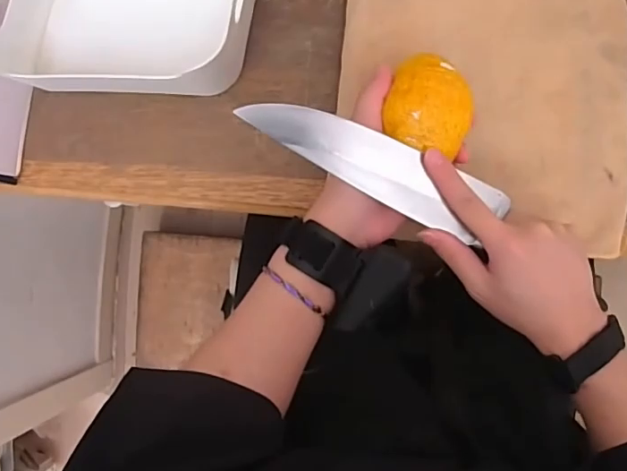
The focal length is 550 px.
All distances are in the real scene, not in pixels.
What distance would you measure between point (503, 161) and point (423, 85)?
0.383 feet

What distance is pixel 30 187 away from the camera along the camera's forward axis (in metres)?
0.495

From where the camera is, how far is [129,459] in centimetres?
31.3

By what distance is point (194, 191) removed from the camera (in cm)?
47.6

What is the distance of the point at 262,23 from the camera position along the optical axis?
0.484 m

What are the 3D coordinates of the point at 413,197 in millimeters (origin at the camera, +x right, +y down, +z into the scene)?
(70, -27, 382)

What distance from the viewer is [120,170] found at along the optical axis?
1.601 ft

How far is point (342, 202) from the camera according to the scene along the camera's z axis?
1.271 ft

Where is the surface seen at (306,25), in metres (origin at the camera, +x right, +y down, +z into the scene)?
(-0.009, -0.192, 0.479)

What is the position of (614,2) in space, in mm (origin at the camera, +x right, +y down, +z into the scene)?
(280, -229, 435)

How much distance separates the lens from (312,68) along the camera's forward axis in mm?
472

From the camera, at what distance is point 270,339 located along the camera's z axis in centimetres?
37.5

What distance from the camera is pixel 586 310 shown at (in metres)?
0.356
